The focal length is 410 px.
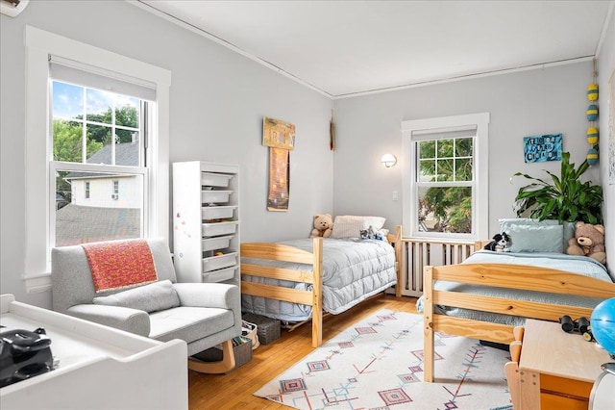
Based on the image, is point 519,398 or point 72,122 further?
point 72,122

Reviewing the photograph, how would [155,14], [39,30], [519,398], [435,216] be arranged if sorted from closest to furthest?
[519,398] < [39,30] < [155,14] < [435,216]

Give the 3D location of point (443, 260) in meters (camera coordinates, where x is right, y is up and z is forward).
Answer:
(1.52, -0.62, 4.61)

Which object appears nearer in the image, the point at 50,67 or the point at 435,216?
the point at 50,67

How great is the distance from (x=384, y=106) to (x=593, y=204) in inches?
97.0

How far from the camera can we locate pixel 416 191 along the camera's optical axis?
5.01 m

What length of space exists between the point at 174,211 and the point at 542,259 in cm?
290

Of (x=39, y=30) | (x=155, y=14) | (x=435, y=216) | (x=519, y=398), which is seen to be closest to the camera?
(x=519, y=398)

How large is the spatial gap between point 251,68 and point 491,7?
6.95ft

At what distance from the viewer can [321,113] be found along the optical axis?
5.21m

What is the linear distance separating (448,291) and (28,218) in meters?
2.49

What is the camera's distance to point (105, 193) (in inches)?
109

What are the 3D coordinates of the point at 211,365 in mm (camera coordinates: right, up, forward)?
(-617, -1033, 2662)

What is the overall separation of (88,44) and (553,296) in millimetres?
3155

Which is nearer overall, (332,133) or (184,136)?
(184,136)

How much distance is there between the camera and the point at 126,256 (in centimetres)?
261

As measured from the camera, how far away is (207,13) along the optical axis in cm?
305

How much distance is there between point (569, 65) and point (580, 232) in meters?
1.71

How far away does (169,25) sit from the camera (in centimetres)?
312

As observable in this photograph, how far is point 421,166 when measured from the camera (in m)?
5.02

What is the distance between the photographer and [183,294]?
2.70m

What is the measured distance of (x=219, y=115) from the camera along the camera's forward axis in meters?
3.58

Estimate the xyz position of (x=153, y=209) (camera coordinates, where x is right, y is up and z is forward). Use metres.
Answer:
(-1.13, -0.03, 3.01)
